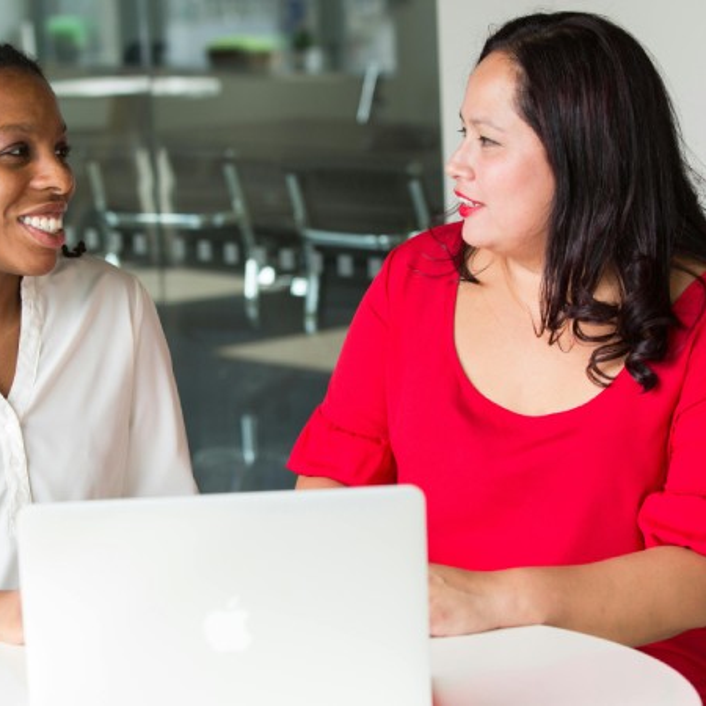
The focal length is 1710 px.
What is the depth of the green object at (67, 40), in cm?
514.8
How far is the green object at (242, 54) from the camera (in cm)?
510.5
